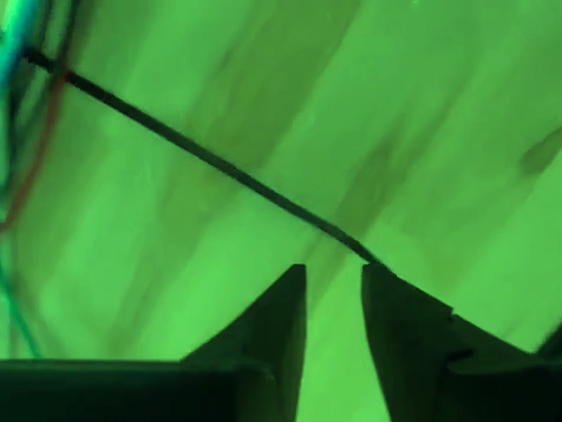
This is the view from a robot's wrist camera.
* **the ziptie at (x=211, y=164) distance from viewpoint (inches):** 4.8
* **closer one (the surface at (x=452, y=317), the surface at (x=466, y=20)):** surface at (x=452, y=317)
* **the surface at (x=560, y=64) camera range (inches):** 4.7
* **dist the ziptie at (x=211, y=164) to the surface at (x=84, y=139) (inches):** 1.5
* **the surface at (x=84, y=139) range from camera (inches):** 4.6
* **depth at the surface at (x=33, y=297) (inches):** 5.3
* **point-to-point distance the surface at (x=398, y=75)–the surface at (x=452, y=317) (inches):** 3.1
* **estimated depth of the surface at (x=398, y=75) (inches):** 4.6
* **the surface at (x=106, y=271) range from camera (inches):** 5.2
